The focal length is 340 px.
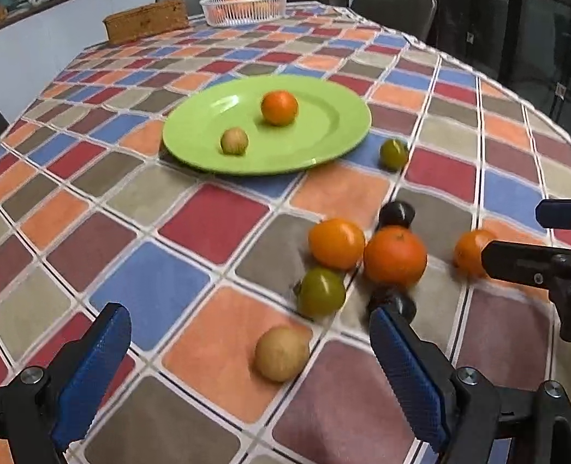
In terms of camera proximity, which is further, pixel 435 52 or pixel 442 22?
pixel 442 22

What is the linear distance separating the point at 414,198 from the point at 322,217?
0.081 meters

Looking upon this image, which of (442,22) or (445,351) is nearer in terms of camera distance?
(445,351)

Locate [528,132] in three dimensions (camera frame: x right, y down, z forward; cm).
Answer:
(32.4, -12.3, 34.3)

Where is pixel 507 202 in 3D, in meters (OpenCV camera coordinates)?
(0.202, -0.023, 0.255)

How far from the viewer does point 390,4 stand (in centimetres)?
69.7

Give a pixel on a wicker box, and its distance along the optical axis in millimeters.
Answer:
(146, 21), 779 millimeters

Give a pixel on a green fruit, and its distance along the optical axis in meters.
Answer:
[394,154], 0.275 meters

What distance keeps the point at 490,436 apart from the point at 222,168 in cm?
25.3

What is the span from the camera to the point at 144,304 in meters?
0.202

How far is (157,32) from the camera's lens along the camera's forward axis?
816 mm

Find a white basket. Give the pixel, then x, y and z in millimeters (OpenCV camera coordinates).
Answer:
[244,7], at (-95, -601, 751)

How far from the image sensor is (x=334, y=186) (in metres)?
0.276

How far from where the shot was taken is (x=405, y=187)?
10.73 inches

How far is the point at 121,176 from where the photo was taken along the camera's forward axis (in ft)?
1.000

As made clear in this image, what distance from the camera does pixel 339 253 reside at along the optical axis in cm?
20.2

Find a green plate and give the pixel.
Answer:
(325, 141)

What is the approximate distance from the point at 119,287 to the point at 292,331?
0.127 meters

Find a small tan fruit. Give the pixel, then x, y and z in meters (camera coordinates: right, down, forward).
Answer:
(233, 142), at (-0.045, -0.080, 0.289)

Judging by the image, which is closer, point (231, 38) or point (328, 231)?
point (328, 231)

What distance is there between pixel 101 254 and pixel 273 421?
0.178 m

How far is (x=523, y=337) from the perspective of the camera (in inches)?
6.67
